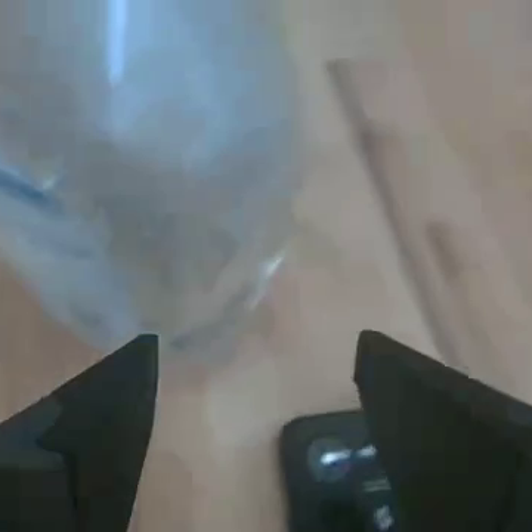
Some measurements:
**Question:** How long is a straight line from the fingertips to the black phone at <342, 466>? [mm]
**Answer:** The black phone at <342, 466> is 79 millimeters away.

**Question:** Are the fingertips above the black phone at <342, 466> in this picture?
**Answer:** Yes.

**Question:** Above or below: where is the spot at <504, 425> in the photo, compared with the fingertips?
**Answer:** In the photo, the spot at <504, 425> is below the fingertips.

